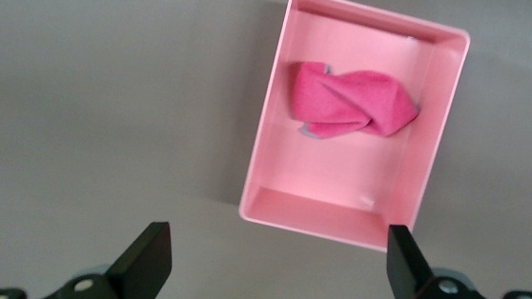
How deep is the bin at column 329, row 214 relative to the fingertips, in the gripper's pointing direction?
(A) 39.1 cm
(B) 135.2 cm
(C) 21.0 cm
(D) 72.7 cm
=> (A)
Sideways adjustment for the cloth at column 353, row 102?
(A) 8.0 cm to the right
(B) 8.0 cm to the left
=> (A)
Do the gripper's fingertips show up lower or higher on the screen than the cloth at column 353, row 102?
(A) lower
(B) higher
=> (A)
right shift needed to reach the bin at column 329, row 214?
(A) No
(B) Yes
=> (B)
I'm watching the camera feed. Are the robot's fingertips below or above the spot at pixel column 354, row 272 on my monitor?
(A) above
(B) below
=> (A)
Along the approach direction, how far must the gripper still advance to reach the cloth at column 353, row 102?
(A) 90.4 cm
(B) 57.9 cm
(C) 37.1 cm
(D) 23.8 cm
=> (C)
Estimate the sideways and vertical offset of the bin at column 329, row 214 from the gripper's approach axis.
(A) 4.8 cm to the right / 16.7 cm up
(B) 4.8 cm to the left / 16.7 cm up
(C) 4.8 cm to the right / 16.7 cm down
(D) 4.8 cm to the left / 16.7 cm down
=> (C)
